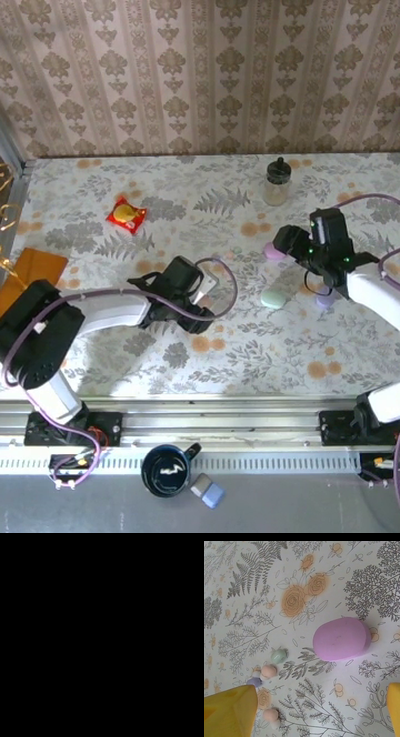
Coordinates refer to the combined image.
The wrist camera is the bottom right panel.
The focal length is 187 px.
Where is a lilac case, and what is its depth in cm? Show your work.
Position in the image: (340, 638)
Edge pixels: (339, 618), (343, 659)
Span in pixels = sqrt((343 - 339)^2 + (659 - 618)^2) = 41 px
True span: about 4.0 cm
Distance from the camera = focal length * true span / span in pixels = 187 * 4.0 / 41 = 18.2 cm
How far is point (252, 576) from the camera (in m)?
0.31
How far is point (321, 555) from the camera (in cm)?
24.3
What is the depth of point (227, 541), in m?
0.38
